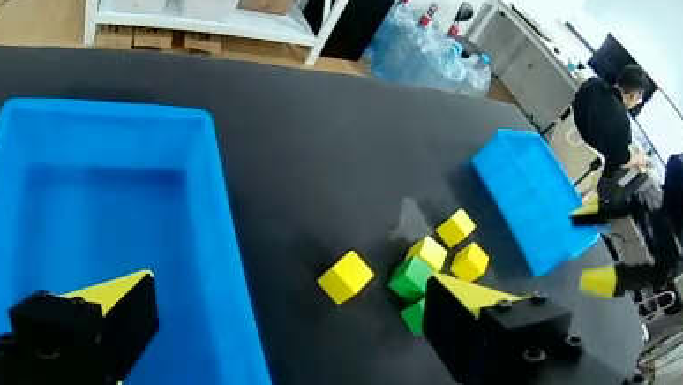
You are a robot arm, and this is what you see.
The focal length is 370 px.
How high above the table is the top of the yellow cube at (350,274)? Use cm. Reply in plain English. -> Measured up from the table, the highest point of the yellow cube at (350,274) is at 2.9 centimetres.
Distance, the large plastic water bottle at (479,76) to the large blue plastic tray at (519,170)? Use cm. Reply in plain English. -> The estimated distance from the large blue plastic tray at (519,170) to the large plastic water bottle at (479,76) is 153.2 centimetres.
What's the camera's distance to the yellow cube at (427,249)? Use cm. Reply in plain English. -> The yellow cube at (427,249) has a depth from the camera of 34.6 centimetres.
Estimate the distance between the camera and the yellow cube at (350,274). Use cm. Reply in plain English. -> Judging by eye, the yellow cube at (350,274) is 29.4 centimetres from the camera.
